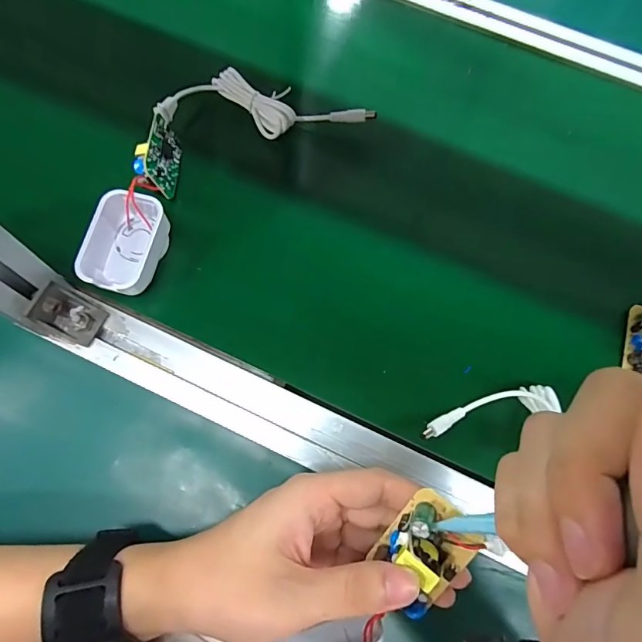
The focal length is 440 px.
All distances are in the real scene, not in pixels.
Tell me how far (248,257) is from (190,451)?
0.552 feet

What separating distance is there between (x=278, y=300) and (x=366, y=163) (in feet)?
0.73

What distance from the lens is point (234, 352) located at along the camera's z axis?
0.38m

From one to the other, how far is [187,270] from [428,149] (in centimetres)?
32.5

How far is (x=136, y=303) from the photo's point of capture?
331mm

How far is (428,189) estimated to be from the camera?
20.86 inches

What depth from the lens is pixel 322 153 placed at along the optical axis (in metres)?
0.49

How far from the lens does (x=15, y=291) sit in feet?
0.87

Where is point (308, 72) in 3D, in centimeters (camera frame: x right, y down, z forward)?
(-1.5, -30.3, 53.6)

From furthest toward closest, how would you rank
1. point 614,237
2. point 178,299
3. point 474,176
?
point 474,176
point 614,237
point 178,299

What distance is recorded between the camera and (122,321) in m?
0.31

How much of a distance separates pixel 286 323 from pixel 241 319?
0.143 ft

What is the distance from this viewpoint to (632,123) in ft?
1.89

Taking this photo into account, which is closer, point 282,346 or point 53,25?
point 282,346

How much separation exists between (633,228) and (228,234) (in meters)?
0.39

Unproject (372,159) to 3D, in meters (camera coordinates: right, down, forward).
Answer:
(0.060, -0.189, 0.515)

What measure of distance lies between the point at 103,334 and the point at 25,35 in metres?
0.44

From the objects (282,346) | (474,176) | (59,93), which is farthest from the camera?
(59,93)

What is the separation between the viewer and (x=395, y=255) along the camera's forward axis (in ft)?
1.43

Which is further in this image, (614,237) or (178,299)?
(614,237)

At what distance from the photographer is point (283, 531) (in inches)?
8.37

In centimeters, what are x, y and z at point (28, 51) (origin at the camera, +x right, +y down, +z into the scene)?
(-34.2, -31.6, 51.5)

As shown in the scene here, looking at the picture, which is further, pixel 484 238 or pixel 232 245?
pixel 484 238
